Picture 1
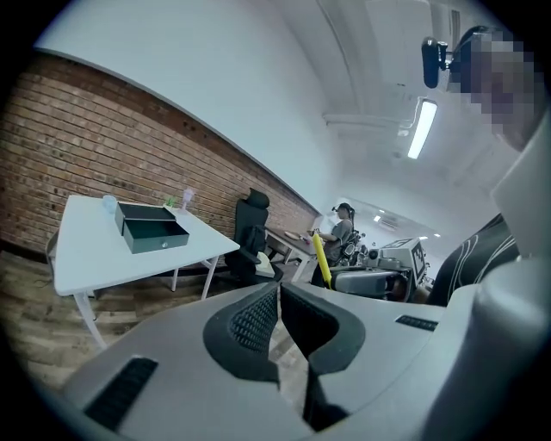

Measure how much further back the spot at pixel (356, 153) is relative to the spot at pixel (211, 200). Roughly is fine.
153cm

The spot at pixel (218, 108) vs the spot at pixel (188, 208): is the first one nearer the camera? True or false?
true

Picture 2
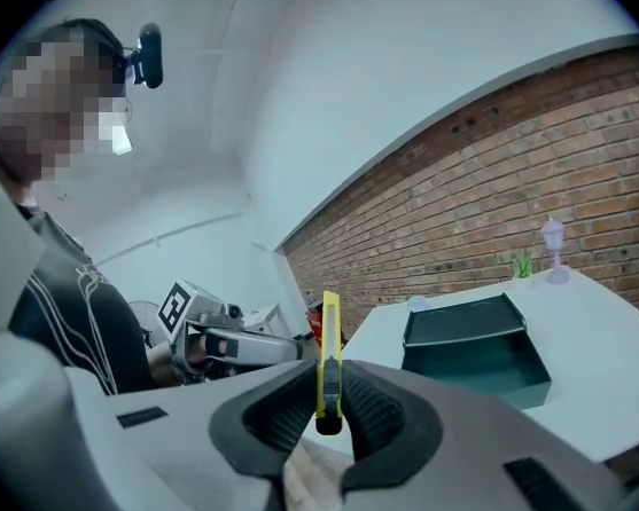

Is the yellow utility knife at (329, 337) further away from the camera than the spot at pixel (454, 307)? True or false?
false

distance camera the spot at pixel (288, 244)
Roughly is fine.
215cm

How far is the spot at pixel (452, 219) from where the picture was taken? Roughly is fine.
66cm

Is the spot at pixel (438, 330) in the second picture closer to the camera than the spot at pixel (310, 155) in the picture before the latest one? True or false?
true

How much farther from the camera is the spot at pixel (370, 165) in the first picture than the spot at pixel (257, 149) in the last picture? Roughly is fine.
100cm

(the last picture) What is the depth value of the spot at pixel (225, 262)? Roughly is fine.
204cm

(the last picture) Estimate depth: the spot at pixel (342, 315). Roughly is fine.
167cm

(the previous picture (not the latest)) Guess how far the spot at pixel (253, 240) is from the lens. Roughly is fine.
128cm

